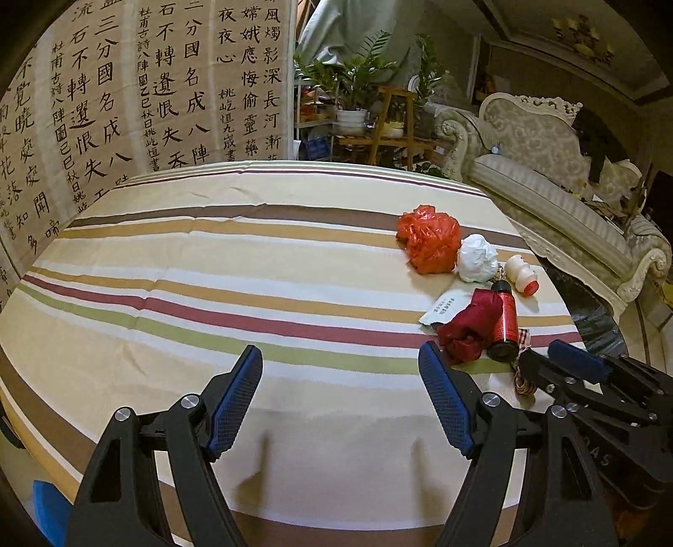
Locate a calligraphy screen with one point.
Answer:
(126,93)

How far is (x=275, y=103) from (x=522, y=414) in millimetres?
1130

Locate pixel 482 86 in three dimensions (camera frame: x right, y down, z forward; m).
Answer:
(2.545, -3.515, 3.064)

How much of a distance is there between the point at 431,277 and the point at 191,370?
201mm

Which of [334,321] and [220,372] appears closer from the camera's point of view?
[220,372]

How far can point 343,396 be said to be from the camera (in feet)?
0.455

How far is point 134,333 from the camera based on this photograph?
0.487 ft

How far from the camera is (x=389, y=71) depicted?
46.89 inches

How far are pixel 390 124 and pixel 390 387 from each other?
1.317 m

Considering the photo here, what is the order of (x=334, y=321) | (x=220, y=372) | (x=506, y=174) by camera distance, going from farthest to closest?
(x=506, y=174) > (x=334, y=321) > (x=220, y=372)

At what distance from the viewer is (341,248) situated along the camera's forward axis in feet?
0.773

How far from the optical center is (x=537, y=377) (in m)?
0.114

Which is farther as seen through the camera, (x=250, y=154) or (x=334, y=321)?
(x=250, y=154)

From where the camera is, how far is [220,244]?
0.755 feet

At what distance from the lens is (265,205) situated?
0.289m

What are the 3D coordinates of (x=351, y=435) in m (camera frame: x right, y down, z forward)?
(0.006, 0.082, 0.122)

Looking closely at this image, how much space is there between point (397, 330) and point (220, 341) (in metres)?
0.121

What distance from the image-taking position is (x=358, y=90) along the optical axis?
1032 millimetres
